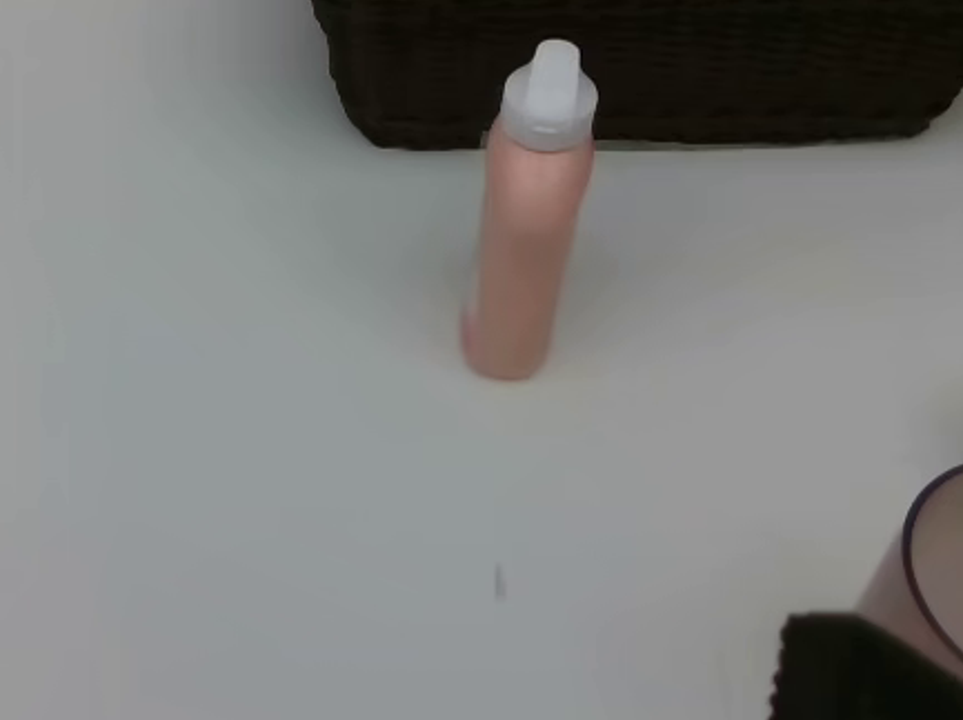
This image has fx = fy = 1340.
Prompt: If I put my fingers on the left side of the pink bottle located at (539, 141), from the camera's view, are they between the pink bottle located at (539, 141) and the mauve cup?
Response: no

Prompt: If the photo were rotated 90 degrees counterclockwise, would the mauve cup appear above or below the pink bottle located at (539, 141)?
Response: above

